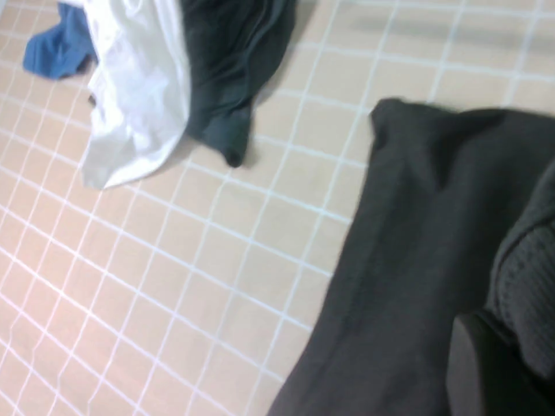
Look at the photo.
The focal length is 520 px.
depth reading for the spot at (276, 102)	42.1 centimeters
spatial distance the spot at (216, 294) to the spot at (37, 252)	25.7 centimeters
range the spot at (480, 189) to the spot at (378, 345)	11.3 centimeters
